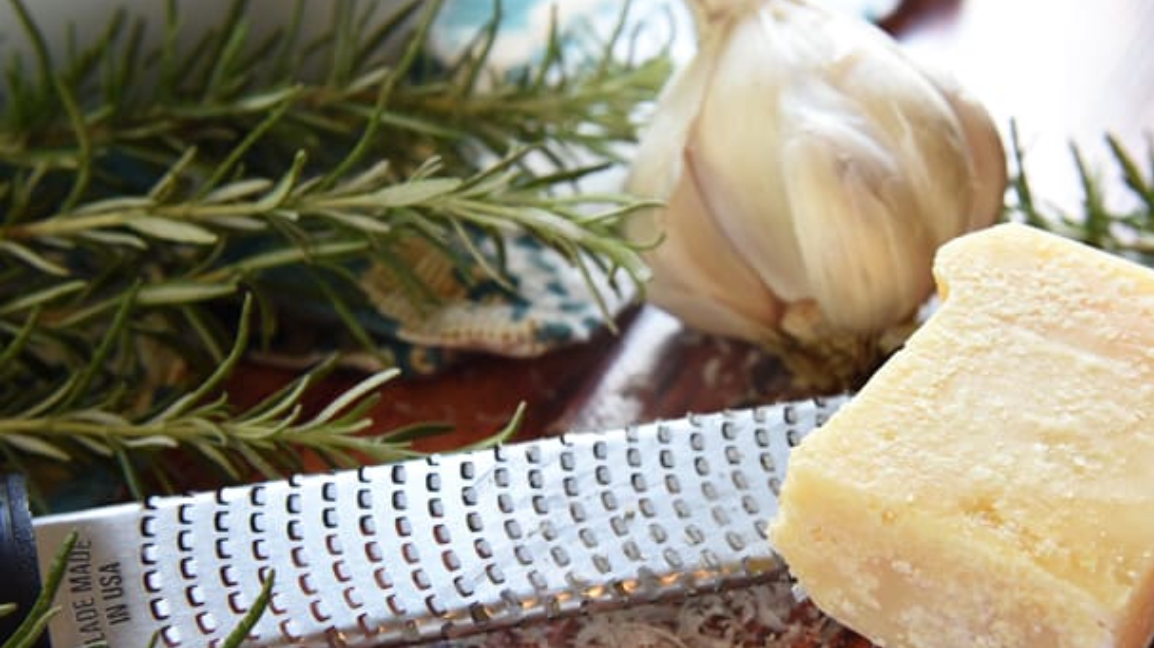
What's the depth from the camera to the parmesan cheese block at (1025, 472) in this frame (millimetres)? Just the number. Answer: 313
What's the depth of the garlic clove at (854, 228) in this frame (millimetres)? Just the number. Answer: 370
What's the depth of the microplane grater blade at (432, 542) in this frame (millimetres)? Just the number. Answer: 340
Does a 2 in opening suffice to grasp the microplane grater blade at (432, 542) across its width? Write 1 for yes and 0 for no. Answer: 1
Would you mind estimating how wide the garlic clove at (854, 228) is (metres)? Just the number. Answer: 0.018
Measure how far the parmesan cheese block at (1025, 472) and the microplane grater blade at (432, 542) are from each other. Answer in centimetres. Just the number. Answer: 8.4
